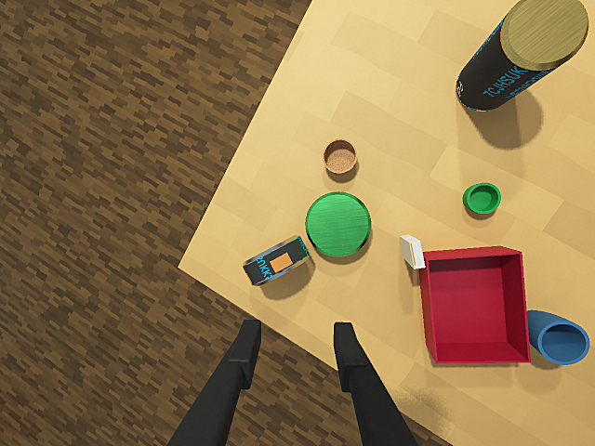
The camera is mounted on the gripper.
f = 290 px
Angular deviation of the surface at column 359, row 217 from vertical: 90 degrees
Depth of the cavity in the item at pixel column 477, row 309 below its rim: 4.7 centimeters
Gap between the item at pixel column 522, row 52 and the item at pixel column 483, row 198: 8.9 centimeters
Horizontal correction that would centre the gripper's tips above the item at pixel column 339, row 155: 11.8 centimeters
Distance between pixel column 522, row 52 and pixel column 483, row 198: 17.2 centimeters
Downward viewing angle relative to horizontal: 79 degrees
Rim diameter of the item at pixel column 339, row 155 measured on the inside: 4.0 centimeters
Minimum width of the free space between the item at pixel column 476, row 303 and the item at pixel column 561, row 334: 0.5 centimeters
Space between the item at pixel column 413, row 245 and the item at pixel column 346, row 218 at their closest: 4.0 centimeters
